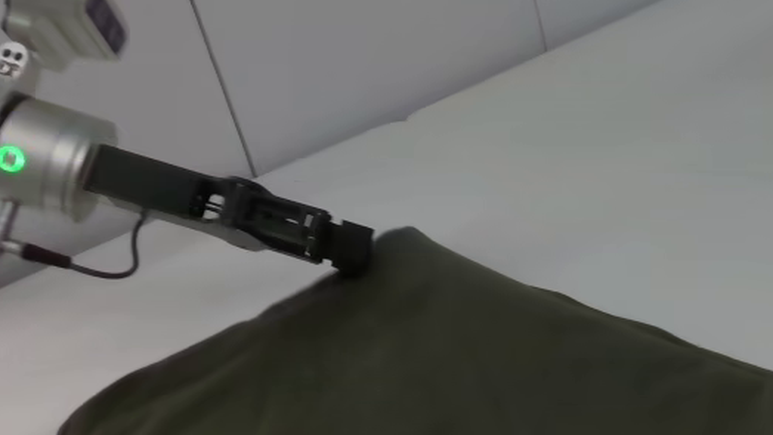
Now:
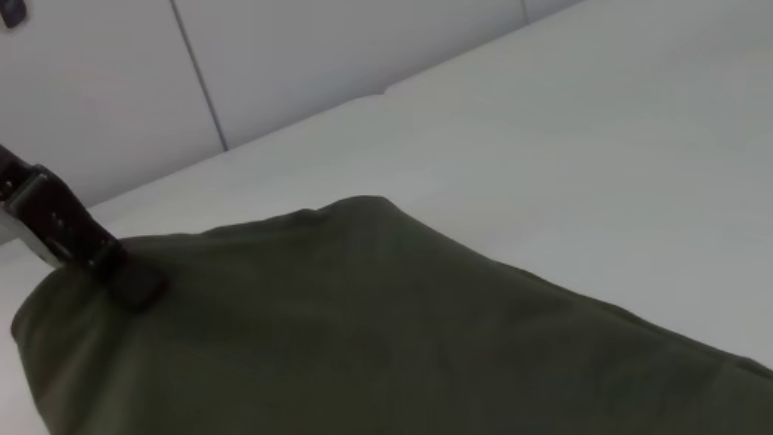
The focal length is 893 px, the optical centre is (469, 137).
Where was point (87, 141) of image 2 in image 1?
hidden
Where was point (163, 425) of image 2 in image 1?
out of view
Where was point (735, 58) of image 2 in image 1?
[757, 82]
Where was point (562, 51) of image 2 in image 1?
[583, 77]
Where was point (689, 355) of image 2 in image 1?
[731, 373]
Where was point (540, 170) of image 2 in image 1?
[569, 194]
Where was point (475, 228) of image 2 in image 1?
[507, 251]
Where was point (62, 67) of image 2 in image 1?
[95, 98]
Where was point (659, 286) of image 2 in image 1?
[697, 306]
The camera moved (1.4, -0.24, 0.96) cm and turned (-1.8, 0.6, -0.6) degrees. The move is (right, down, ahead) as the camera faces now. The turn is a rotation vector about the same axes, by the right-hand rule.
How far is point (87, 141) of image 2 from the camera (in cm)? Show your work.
Same point in image 1: hidden, so can't triangulate
Depth by eye ≈ 79.4 cm
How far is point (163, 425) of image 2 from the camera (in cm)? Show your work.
Same point in image 1: out of view, so can't triangulate
Depth by eye ≈ 41.3 cm
